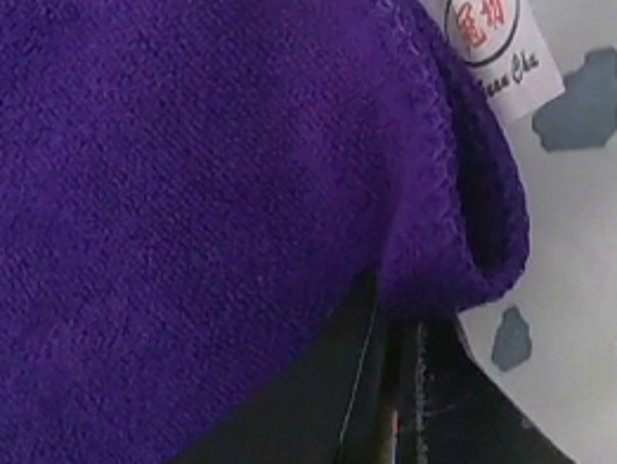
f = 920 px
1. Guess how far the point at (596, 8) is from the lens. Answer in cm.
about 13.7 cm
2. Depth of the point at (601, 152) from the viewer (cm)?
about 14.3 cm
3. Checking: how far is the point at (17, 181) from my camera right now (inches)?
about 6.1 in
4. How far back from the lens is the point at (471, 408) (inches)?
about 3.6 in
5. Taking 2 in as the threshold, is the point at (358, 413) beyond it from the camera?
yep
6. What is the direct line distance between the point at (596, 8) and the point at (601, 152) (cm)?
about 2.3 cm
